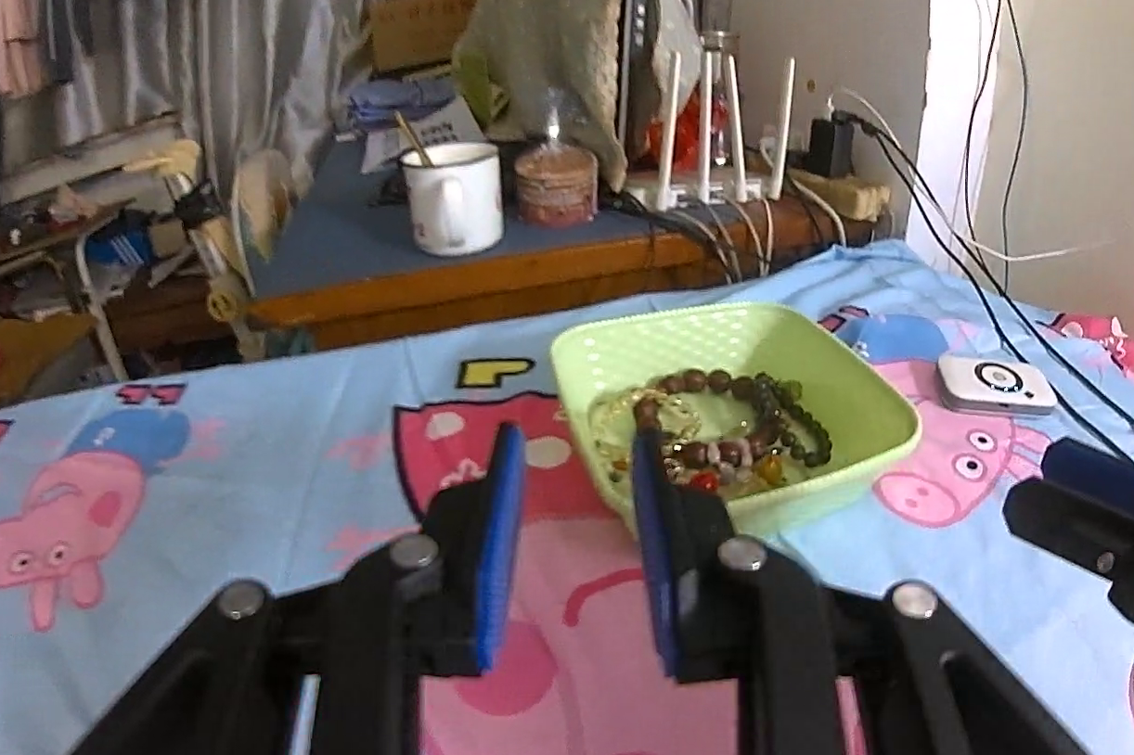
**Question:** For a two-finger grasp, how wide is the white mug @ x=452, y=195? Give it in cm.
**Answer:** 8.3 centimetres

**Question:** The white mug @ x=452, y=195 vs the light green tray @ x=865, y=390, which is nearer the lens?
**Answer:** The light green tray

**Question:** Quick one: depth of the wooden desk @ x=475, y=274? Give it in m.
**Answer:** 0.501 metres

